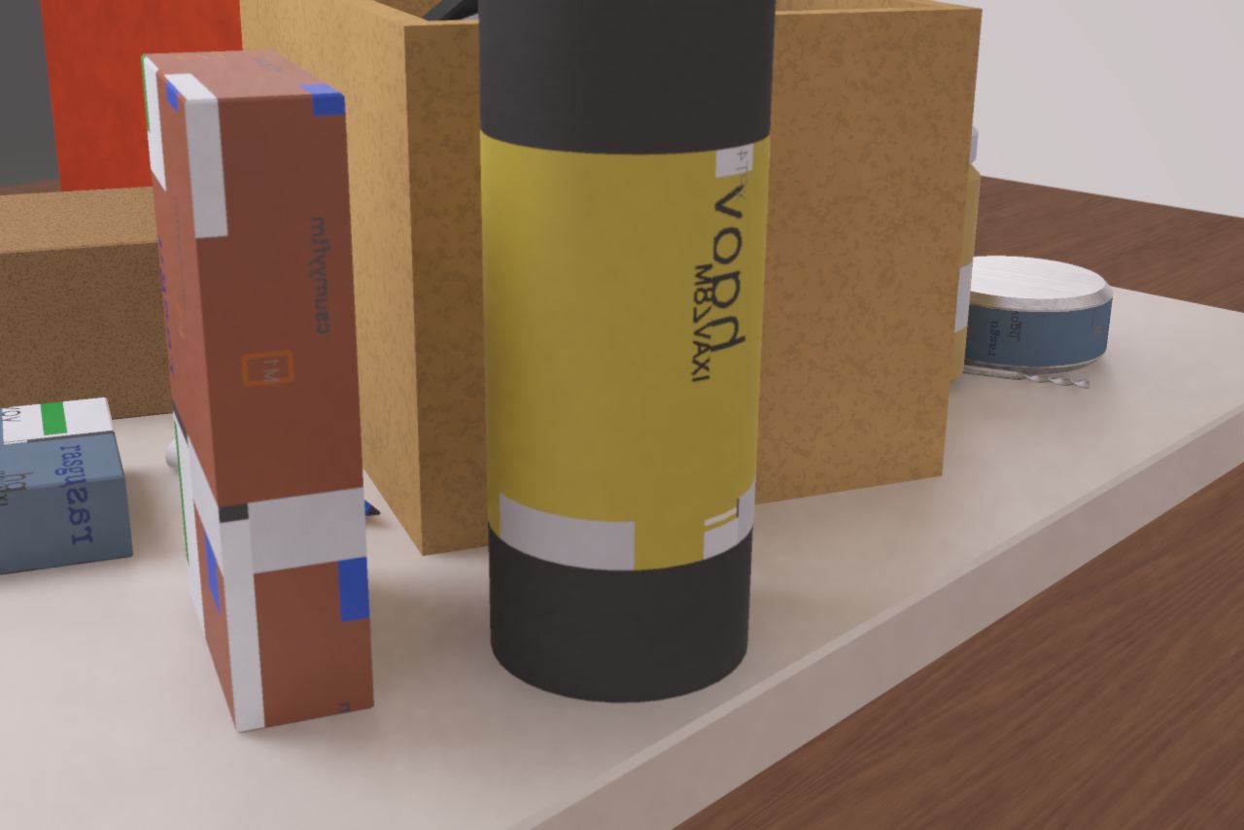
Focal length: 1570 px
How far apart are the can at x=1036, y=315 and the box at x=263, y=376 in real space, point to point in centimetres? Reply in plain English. As the crow flies, the can at x=1036, y=315 to the box at x=263, y=376 is 41.0 cm.
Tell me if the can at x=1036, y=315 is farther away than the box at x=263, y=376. Yes.
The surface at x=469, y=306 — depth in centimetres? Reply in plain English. The surface at x=469, y=306 has a depth from the camera of 49.3 cm.
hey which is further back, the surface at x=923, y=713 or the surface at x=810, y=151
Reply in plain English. For the surface at x=923, y=713 versus the surface at x=810, y=151, the deeper object is the surface at x=923, y=713.
